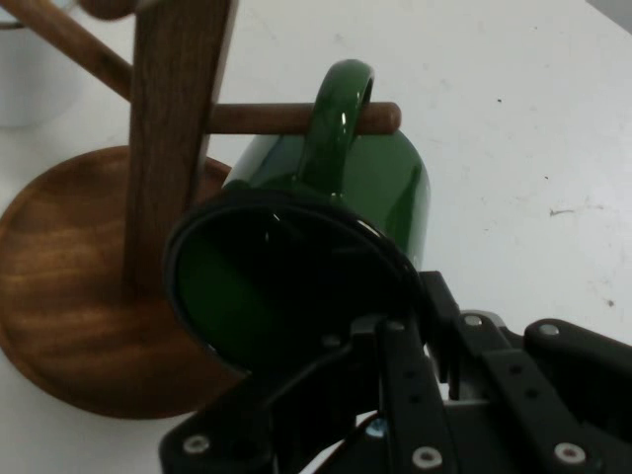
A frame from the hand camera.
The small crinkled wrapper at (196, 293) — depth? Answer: I can't tell, because I don't see any small crinkled wrapper.
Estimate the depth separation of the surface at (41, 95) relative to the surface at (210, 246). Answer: 4.1in farther.
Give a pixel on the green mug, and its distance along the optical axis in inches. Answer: (326, 238), 9.0in
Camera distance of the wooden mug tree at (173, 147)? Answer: 7.1in, roughly.
